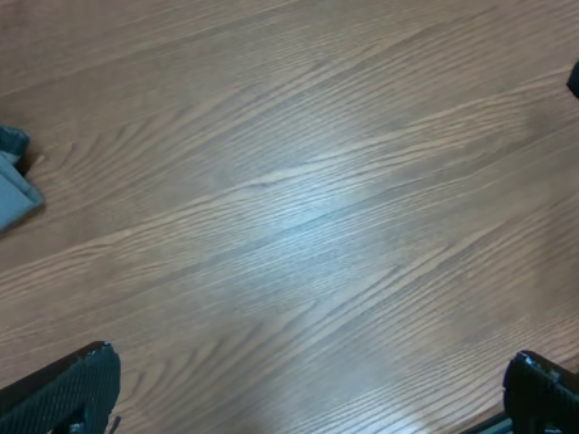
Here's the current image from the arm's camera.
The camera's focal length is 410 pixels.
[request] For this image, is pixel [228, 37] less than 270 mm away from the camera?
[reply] no
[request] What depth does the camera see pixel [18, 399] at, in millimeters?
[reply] approx. 68 mm
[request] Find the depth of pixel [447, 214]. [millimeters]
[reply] approx. 505 mm
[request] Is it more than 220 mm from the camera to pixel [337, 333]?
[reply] yes
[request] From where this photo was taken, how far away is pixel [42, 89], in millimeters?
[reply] approx. 523 mm
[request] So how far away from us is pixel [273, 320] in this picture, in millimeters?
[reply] approx. 478 mm
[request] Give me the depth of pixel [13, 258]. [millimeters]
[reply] approx. 485 mm
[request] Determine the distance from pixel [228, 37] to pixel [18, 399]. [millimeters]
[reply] approx. 544 mm
